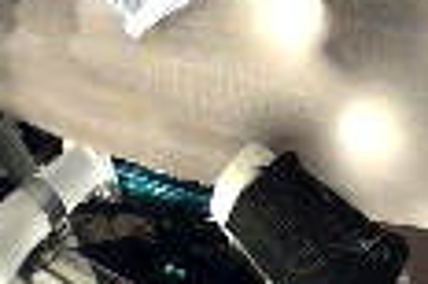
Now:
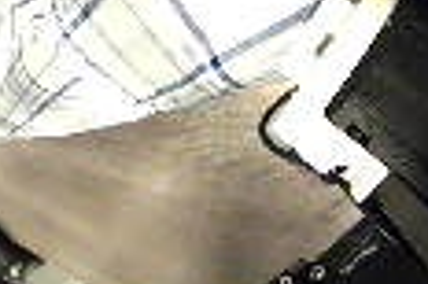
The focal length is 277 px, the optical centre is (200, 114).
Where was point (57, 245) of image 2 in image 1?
[105, 104]
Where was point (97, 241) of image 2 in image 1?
[181, 75]
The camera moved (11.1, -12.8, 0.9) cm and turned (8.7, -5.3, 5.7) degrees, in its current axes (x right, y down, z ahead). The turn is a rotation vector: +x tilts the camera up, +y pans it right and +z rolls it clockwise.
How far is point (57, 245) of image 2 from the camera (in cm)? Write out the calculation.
In image 1: (105, 104)
Lens distortion: too large to triangulate
Depth ≈ 33.0 cm
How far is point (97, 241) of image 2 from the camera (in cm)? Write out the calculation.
In image 1: (181, 75)
Lens distortion: too large to triangulate
Depth ≈ 26.3 cm
